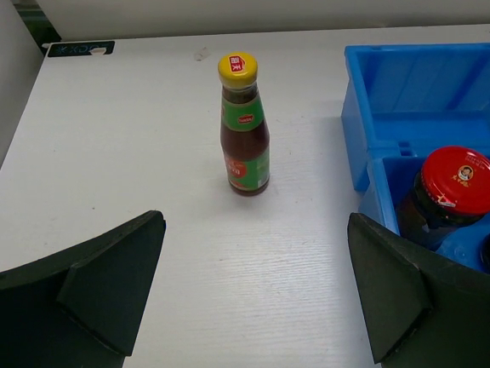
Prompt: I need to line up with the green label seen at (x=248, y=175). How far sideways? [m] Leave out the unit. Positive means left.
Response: 0.015

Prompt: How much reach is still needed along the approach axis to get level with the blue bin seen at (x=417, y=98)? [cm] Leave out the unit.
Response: 30.3

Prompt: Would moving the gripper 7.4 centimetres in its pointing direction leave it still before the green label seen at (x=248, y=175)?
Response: Yes.

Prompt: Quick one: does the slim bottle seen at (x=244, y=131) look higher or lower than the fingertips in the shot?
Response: Higher.

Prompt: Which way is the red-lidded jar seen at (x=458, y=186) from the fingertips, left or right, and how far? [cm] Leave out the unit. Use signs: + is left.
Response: -16.2

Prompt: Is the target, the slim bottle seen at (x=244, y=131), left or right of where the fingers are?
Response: left

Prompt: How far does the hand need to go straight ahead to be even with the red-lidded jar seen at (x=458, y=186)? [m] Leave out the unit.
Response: 0.088

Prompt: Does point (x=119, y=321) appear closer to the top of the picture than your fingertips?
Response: No.

